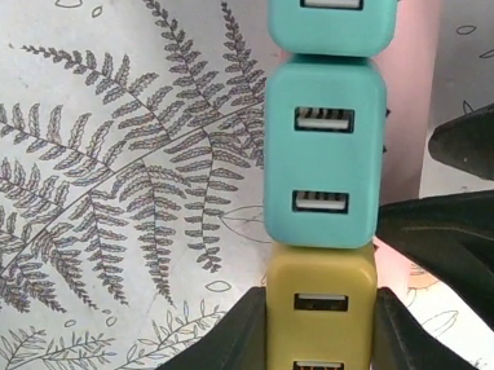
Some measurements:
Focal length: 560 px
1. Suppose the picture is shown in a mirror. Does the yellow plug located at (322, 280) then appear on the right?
no
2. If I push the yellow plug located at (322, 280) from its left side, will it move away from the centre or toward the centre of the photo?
away from the centre
